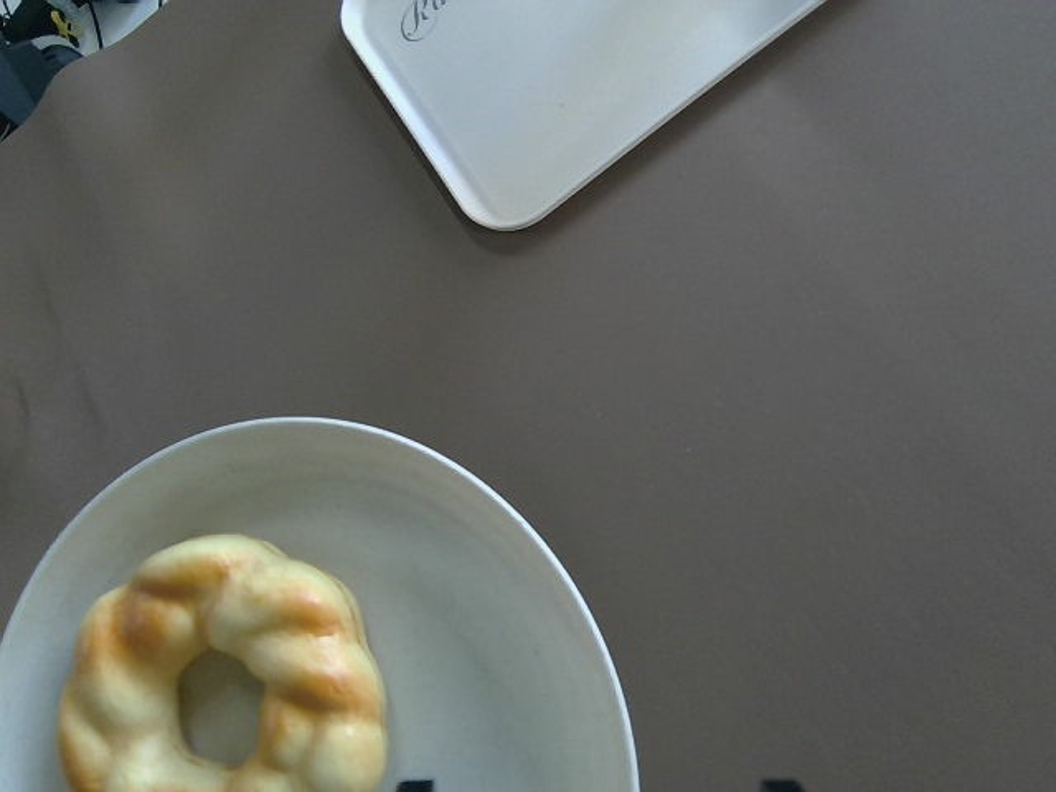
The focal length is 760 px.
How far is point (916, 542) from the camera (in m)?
0.330
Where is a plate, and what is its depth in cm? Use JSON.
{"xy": [485, 639], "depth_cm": 22.1}
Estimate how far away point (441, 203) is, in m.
0.438
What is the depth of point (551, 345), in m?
0.400
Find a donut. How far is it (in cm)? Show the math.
Position in the image: (228, 594)
Opposite edges: (75, 663), (375, 663)
Size in pixels = 375 - 75 = 300 px
Physical size: about 8.9 cm
Depth = focal length * physical size / size in pixels = 760 * 8.9 / 300 = 22.5 cm
